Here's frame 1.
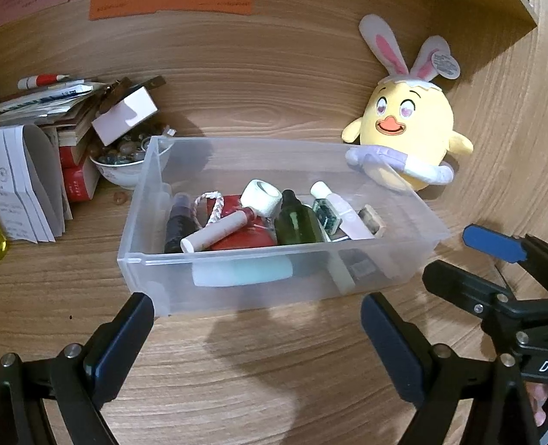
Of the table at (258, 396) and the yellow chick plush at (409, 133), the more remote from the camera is the yellow chick plush.
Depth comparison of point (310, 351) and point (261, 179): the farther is point (261, 179).
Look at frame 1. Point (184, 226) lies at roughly 8.7 inches from the camera.
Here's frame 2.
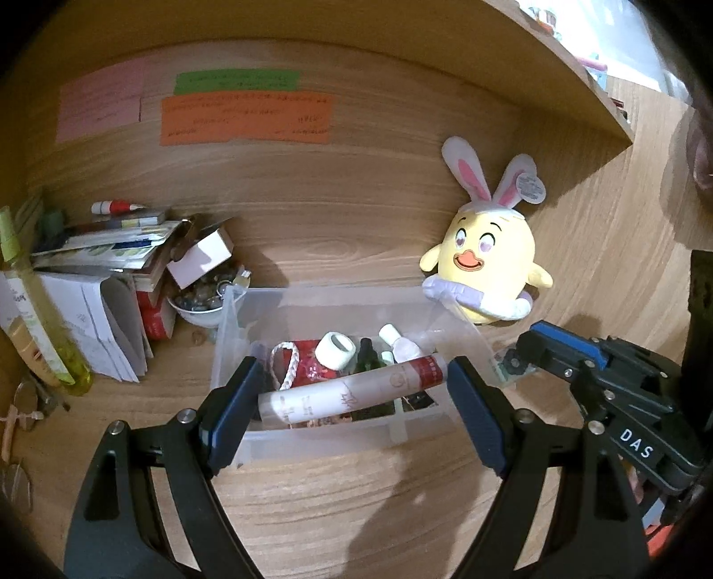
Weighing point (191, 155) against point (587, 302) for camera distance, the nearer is point (191, 155).
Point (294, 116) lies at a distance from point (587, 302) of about 18.1 inches.
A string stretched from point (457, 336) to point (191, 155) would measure 15.1 inches.
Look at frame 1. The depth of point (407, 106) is 12.1 inches.
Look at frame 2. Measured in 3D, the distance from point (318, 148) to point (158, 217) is 8.1 inches.
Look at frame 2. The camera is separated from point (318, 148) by 12.0 inches.
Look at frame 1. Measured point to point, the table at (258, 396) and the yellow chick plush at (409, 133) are 13.5 inches apart.
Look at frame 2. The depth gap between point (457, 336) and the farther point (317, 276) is 4.3 inches.
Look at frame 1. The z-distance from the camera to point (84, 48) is 8.3 inches.
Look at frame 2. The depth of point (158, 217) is 9.4 inches.
